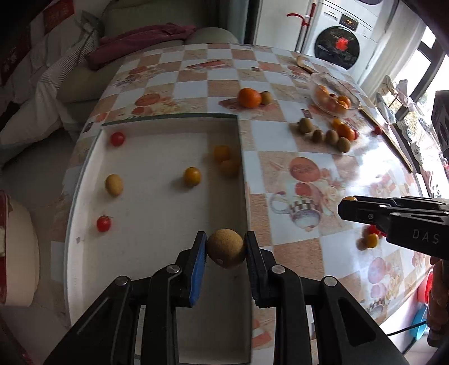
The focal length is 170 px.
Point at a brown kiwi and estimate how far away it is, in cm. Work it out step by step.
Pixel: (226, 248)
Edges: (225, 228), (225, 268)
Size in the image = 268 - 228 = 40 px
Actual size ≈ 2.6 cm
Distance from the camera = focal length · actual size / size in the image = 170 · 2.6 / 40 = 11.1 cm
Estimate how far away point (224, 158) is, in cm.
20.7
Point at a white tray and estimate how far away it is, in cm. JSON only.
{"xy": [157, 213], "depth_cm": 18.4}
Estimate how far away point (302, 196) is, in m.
0.209
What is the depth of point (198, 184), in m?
0.194
